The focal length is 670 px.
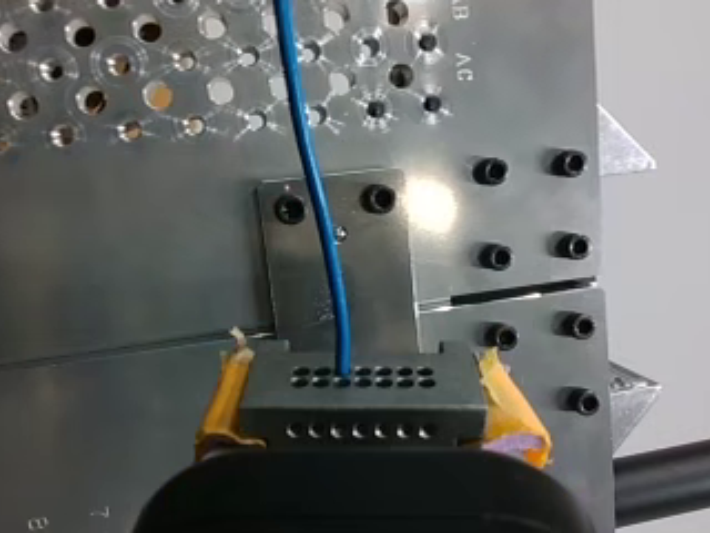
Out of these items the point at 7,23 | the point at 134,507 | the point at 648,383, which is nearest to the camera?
the point at 7,23

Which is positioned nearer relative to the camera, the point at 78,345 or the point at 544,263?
the point at 78,345

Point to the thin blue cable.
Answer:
(318, 200)

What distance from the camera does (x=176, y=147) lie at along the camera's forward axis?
8.50 inches

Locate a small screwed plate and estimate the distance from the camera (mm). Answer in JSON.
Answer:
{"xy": [380, 278], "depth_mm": 230}

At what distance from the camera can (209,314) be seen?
0.224m

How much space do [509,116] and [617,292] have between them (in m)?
0.105

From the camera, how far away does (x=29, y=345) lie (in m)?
0.214

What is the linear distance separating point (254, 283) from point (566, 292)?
0.116 metres

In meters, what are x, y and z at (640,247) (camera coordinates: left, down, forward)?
(-0.124, -0.008, 0.292)

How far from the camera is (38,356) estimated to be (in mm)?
215

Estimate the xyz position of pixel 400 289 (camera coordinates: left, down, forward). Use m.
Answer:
(-0.016, 0.008, 0.232)

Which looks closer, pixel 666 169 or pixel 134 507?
pixel 134 507

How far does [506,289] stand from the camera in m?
0.247

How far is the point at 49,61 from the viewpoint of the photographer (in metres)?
0.206

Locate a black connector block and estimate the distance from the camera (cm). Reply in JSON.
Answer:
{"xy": [364, 389], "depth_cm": 11.2}

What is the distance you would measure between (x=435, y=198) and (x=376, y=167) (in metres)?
0.024

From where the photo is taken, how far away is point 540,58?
0.237m

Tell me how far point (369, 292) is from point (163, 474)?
0.094 metres

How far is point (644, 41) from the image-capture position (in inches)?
10.96
